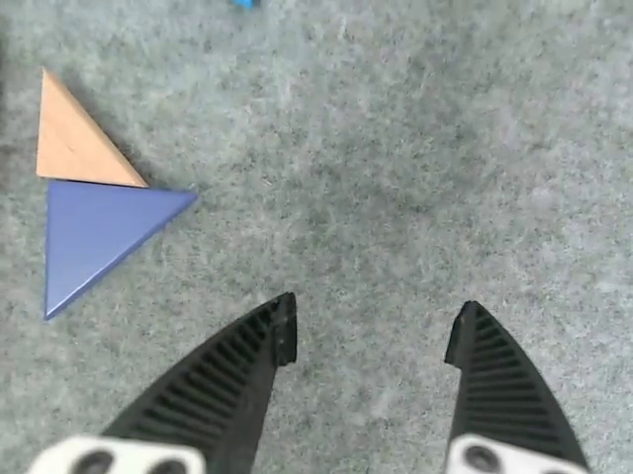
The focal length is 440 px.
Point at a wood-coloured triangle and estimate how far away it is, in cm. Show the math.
Position in the image: (74, 137)
Opposite edges: (37, 175), (97, 125)
Size in the image = sqrt((97 - 37)^2 + (175 - 125)^2) = 78 px
True size ≈ 2.5 cm
Depth = focal length * true size / size in the image = 440 * 2.5 / 78 = 14.1 cm
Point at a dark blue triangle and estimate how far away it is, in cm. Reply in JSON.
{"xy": [95, 232], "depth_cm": 15.1}
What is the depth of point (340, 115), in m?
0.166
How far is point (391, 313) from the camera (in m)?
0.176
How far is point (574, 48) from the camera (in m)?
0.176
